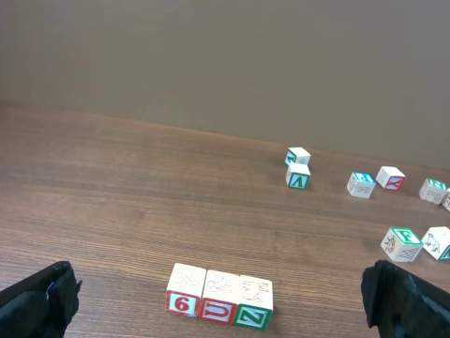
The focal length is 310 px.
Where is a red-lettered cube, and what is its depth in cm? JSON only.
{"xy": [187, 277], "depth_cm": 26.5}
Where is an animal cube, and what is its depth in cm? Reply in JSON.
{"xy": [443, 243], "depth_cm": 37.5}
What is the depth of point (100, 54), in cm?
55.3
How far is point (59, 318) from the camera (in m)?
0.086
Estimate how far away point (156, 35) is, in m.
0.534
